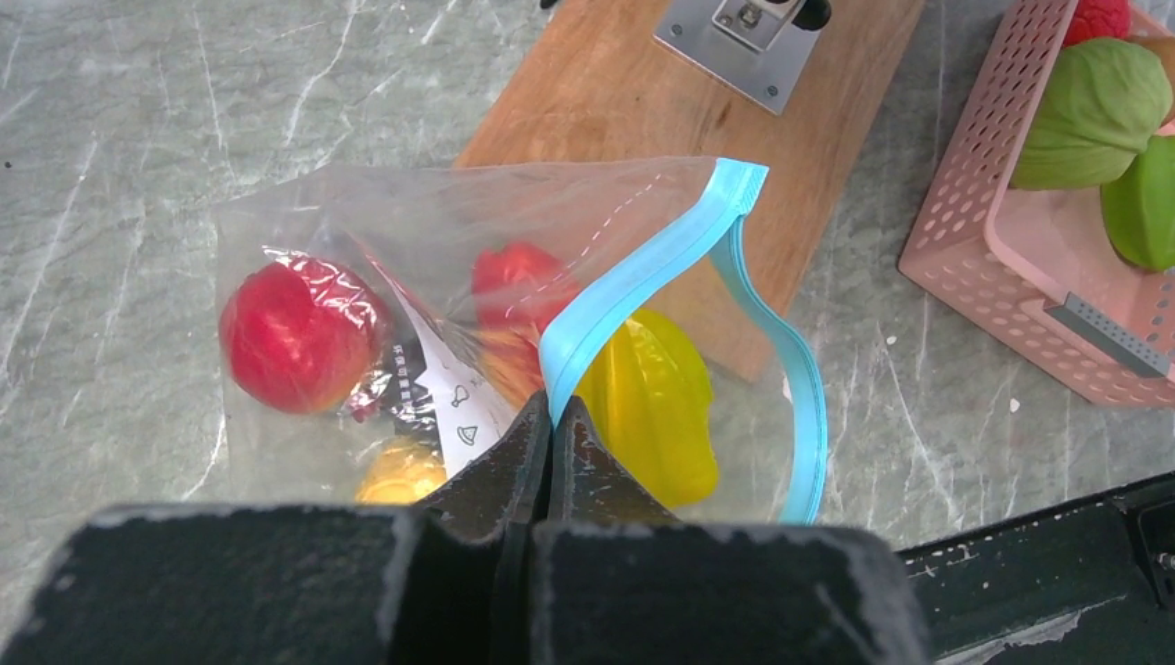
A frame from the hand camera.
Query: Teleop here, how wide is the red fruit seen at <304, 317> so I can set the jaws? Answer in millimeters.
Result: About 67 mm
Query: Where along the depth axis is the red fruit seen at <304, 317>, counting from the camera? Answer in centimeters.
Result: About 26.5 cm
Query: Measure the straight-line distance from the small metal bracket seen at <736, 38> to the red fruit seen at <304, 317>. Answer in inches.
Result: About 12.7 in
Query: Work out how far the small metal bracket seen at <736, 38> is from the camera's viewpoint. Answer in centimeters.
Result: About 39.6 cm
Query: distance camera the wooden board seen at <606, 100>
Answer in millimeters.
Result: About 373 mm
